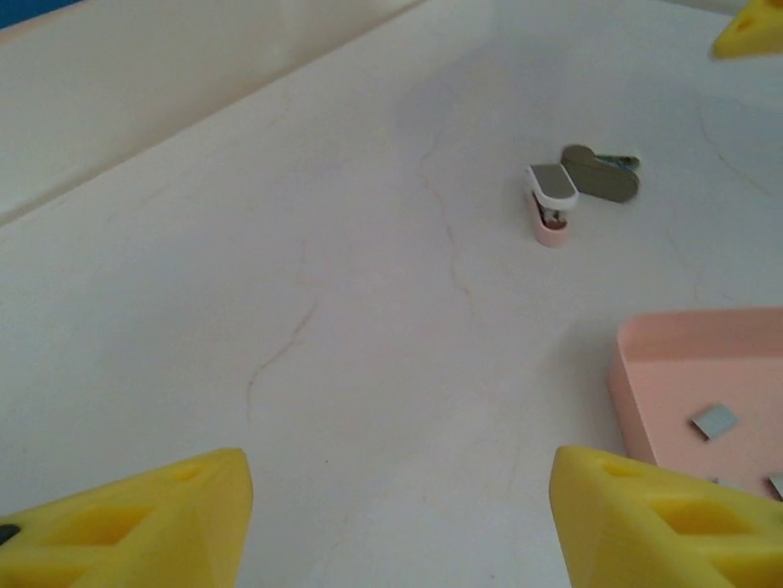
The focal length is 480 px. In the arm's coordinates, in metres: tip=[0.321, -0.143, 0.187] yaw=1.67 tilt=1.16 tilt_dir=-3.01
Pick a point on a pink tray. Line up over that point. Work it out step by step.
Pink tray: pixel (685, 369)
Where the gripper would land: below the picture
Gap right in the picture ≈ 0.162 m
Gap up in the picture ≈ 0.119 m
Picture right, in the arm's axes = (cos(yaw), sin(yaw)) = (cos(1.67), sin(1.67)) = (-0.099, 0.995)
Picture up, in the arm's axes = (-sin(yaw), cos(yaw)) = (-0.995, -0.099)
Move = gap right × picture right + gap up × picture up = 0.162 × (-0.099, 0.995) + 0.119 × (-0.995, -0.099) = (-0.134, 0.149) m
Goal = tip + move = (0.321, -0.143) + (-0.134, 0.149) = (0.187, 0.006) m
Distance to move = √((-0.134)² + 0.149²) = 0.200 m
Lined up to begin with (within 0.02 m)? 0.200 ≥ 0.02, so no
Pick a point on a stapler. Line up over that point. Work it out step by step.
Stapler: pixel (553, 202)
Where the gripper would land: below the picture
Gap right in the picture ≈ 0.102 m
Gap up in the picture ≈ 0.235 m
Picture right, in the arm's axes = (cos(yaw), sin(yaw)) = (cos(1.67), sin(1.67)) = (-0.099, 0.995)
Picture up, in the arm's axes = (-sin(yaw), cos(yaw)) = (-0.995, -0.099)
Move = gap right × picture right + gap up × picture up = 0.102 × (-0.099, 0.995) + 0.235 × (-0.995, -0.099) = (-0.244, 0.078) m
Goal = tip + move = (0.321, -0.143) + (-0.244, 0.078) = (0.077, -0.065) m
Distance to move = √((-0.244)² + 0.078²) = 0.256 m
Lined up to begin with (within 0.02 m)? 0.256 ≥ 0.02, so no
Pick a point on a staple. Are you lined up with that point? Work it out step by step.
Staple: pixel (712, 420)
Where the gripper would land: below the picture
Gap right in the picture ≈ 0.162 m
Gap up in the picture ≈ 0.084 m
Picture right, in the arm's axes = (cos(yaw), sin(yaw)) = (cos(1.67), sin(1.67)) = (-0.099, 0.995)
Picture up, in the arm's axes = (-sin(yaw), cos(yaw)) = (-0.995, -0.099)
Move = gap right × picture right + gap up × picture up = 0.162 × (-0.099, 0.995) + 0.084 × (-0.995, -0.099) = (-0.100, 0.153) m
Goal = tip + move = (0.321, -0.143) + (-0.100, 0.153) = (0.221, 0.010) m
Distance to move = √((-0.100)² + 0.153²) = 0.183 m
Lined up (within 0.02 m)? 0.183 ≥ 0.02, so no
